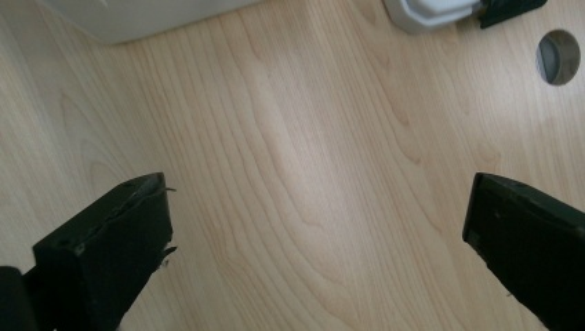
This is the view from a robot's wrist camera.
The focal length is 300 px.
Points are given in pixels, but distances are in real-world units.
1. Tell me how far it is between the point at (221,141) and the point at (482,102). A rough figure will do.
221 mm
2. Which is further into the scene, the point at (188,22) or the point at (482,102)?
the point at (482,102)
3. Taking depth into account, what's the distance between the point at (213,157) and the point at (188,22)? A rough figure will do.
91 mm
4. Let me check the distance from the point at (414,177) to the point at (261,50). A rough figure will do.
158 mm
